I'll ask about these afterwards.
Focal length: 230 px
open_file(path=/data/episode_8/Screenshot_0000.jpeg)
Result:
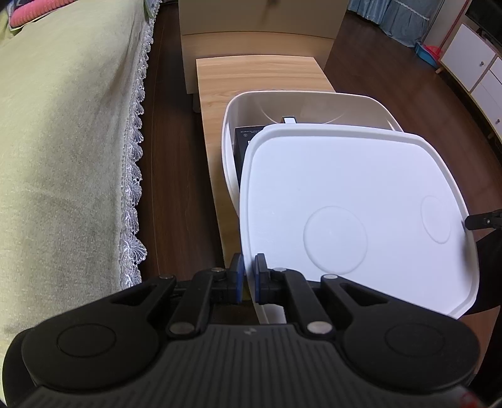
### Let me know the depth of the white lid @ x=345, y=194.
It's about 18.9 centimeters away.

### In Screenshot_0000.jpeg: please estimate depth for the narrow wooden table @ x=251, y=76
The camera is 46.9 centimeters from the narrow wooden table @ x=251, y=76.

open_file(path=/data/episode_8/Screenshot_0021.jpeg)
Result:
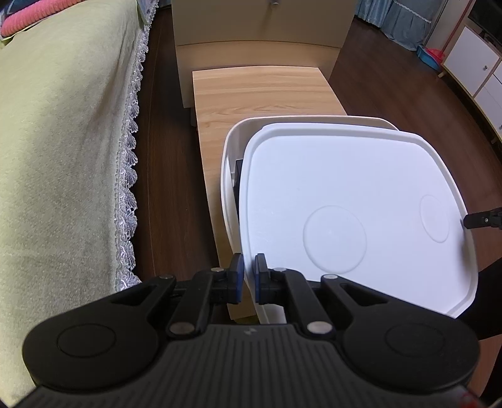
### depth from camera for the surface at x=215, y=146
38.4 centimeters.

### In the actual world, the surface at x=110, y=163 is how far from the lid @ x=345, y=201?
My estimate is 36.0 centimeters.

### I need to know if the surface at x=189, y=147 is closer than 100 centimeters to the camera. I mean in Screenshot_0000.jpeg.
Yes.

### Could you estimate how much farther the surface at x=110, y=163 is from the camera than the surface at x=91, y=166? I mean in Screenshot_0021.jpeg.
The surface at x=110, y=163 is farther by 7.8 centimeters.

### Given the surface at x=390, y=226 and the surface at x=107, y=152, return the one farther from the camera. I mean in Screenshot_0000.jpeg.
The surface at x=107, y=152, I'd say.

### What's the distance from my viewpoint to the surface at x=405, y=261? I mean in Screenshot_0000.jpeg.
The camera is 16.6 centimeters from the surface at x=405, y=261.

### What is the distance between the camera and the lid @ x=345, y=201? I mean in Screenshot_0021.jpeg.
The lid @ x=345, y=201 sits about 18.8 centimeters away.

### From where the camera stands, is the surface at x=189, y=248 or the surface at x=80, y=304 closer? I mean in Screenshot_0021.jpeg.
Looks like the surface at x=80, y=304.

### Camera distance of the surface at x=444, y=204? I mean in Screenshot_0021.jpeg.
19.6 centimeters or so.

